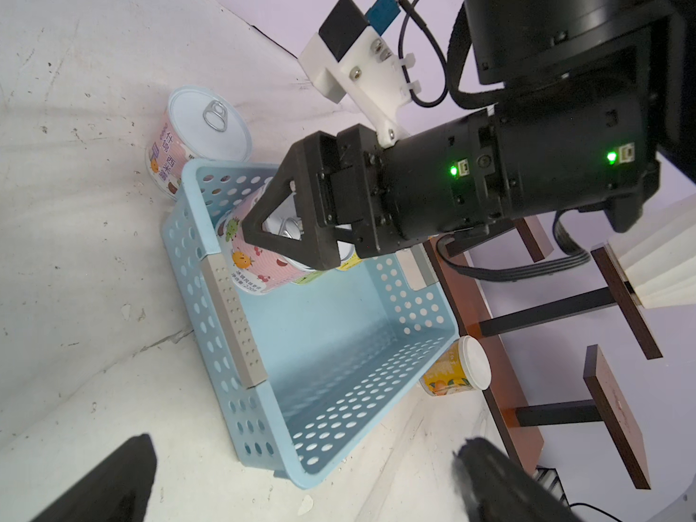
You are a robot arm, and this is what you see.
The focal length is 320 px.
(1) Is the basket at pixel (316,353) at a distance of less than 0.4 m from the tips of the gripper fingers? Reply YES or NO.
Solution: YES
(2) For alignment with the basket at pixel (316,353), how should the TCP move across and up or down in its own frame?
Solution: 0.006 m right / 0.133 m down
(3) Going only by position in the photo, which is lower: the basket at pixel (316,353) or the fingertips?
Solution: the fingertips
